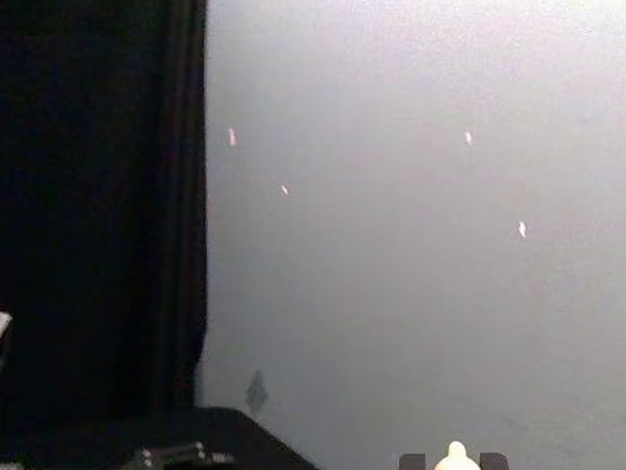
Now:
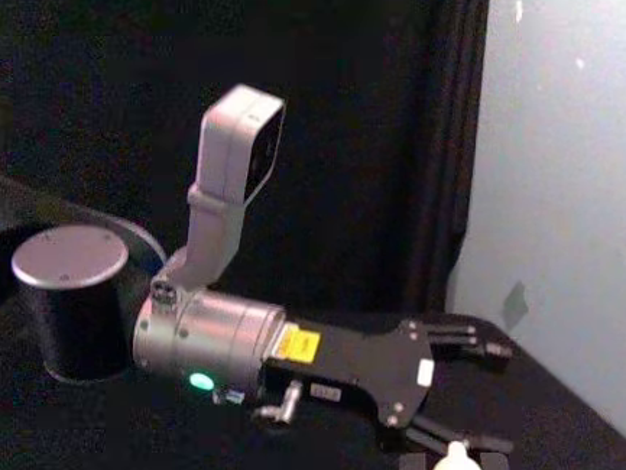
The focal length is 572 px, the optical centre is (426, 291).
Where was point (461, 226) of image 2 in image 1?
[201, 324]
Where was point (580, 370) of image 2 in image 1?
[315, 444]
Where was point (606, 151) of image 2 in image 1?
[311, 263]
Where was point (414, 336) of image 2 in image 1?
[148, 462]
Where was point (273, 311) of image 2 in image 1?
out of view
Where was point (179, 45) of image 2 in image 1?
out of view
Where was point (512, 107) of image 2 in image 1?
[235, 219]
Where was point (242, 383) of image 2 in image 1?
out of view
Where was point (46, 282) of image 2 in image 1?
out of view
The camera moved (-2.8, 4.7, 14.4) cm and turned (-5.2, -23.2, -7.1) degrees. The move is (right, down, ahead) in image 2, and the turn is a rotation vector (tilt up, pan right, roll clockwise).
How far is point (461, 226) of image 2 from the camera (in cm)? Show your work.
Same point in image 1: (201, 324)
Lens distortion: small
Corrected for the turn = (201, 324) rotated by (5.2, 23.2, 7.1) degrees = (444, 259)
Disparity in y = 259 − 226 = 33 px
Pixels from centre = 259 − 291 = -32 px
Depth = (focal length × move down − pixels from centre × move ahead) ÷ disparity = (572 × 4.7 − (-32) × 14.4) ÷ 33 = (2688.4 − (-460.8)) ÷ 33 = 3149.2 ÷ 33 = 95.4 cm
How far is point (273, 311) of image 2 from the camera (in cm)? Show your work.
Same point in image 1: out of view, so can't triangulate
Depth by eye ≈ 34.4 cm
